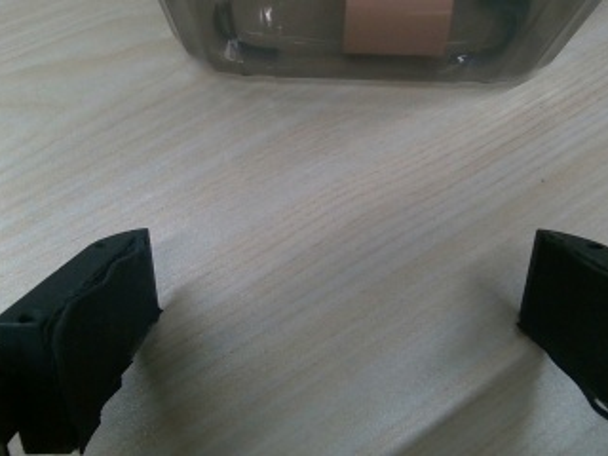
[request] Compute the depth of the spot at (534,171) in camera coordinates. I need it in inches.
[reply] 4.7
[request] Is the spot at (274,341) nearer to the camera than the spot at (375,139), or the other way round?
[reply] spot at (274,341)
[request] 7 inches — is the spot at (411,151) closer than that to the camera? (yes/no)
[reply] yes
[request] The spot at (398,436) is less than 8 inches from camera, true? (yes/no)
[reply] yes
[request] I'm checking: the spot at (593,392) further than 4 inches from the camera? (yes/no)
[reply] no
